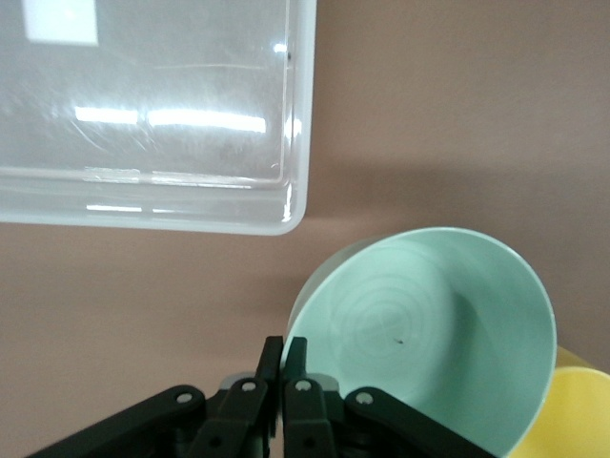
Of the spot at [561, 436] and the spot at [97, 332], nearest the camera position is the spot at [561, 436].
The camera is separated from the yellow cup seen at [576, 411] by 245 mm.
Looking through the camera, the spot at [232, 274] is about 277 mm away.
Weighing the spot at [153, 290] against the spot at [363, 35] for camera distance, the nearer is the spot at [363, 35].
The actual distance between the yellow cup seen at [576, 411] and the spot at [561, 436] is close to 19 mm.
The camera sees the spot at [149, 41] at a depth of 240 mm.
